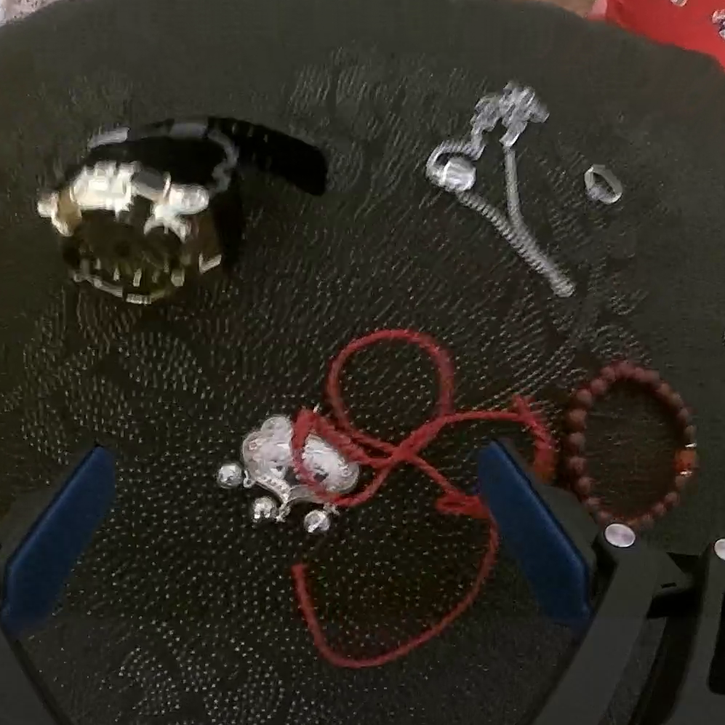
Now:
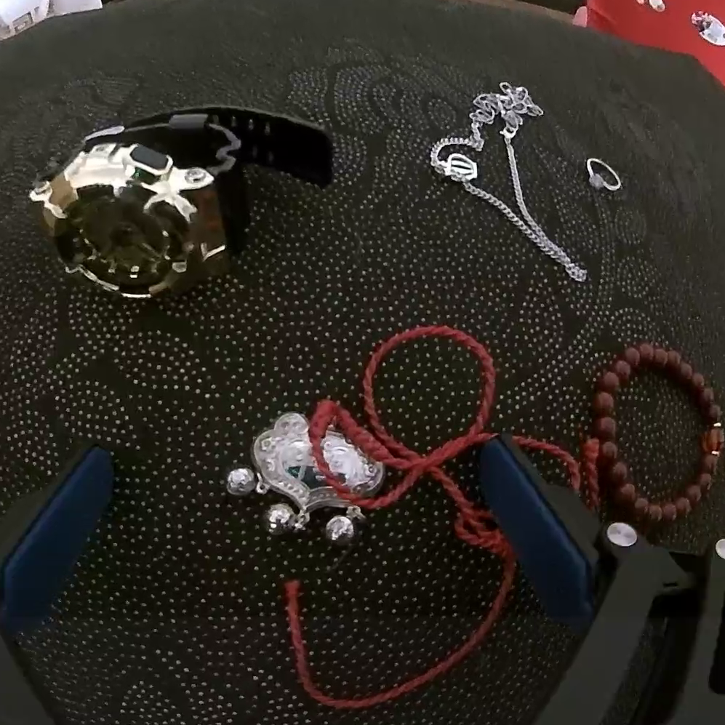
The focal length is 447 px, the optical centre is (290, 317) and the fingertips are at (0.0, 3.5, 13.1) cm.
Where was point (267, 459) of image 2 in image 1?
[253, 458]
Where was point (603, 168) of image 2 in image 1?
[601, 179]
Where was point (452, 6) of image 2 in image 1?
out of view
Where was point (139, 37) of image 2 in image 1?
[145, 27]
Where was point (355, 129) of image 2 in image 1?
[354, 134]
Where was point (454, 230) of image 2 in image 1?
[443, 242]
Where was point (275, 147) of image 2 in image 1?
[273, 153]
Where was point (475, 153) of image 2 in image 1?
[473, 161]
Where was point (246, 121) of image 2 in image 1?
[246, 129]
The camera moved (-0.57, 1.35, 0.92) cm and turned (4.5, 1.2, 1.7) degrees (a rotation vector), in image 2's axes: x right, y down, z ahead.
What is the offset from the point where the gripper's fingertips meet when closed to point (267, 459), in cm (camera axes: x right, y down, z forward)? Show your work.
In image 1: (253, 458)
Lens distortion: small
Corrected for the turn = (253, 458) rotated by (-4.5, -1.2, -1.7) degrees = (247, 499)
Parallax in y = 499 - 459 = 40 px
Pixels from centre = 499 - 317 = 182 px
Depth = (focal length × move down - pixels from centre × move ahead) / parallax = (447 × 1.35 - 182 × 0.92) / 40 = (603.45 - 167.44) / 40 = 436.01 / 40 = 10.9 cm
Right of the camera = (x - centre x) × depth / focal length = (267 - 290) × 10.9 / 447 = -0.6 cm
Down from the camera = (y - centre y) × depth / focal length = (459 - 317) × 10.9 / 447 = 3.5 cm
From the fingertips = (right, down, depth) - fingertips = (-0.6, 3.5, 10.9) - (0.0, 3.5, 13.1) = (-0.6, 0.0, -2.2) cm
If I closed now, would that point be between the fingertips? yes
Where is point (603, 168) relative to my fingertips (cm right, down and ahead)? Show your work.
In image 1: (601, 179)
Lens distortion: noticeable, but triangulation still works here
Corrected for the turn = (601, 179) rotated by (-4.5, -1.2, -1.7) degrees = (577, 210)
Parallax in y = 210 - 168 = 42 px
Pixels from centre = 210 - 317 = -107 px
Depth = (focal length × move down - pixels from centre × move ahead) / parallax = (447 × 1.35 - (-107) × 0.92) / 42 = (603.45 - (-98.44)) / 42 = 701.89 / 42 = 16.7 cm
Right of the camera ≈ 15.0 cm
Down from the camera ≈ -7.1 cm
From the fingertips = (right, down, depth) - fingertips = (15.0, -7.1, 16.7) - (0.0, 3.5, 13.1) = (15.0, -10.6, 3.6) cm
If I closed now, would that point be between the fingertips? no
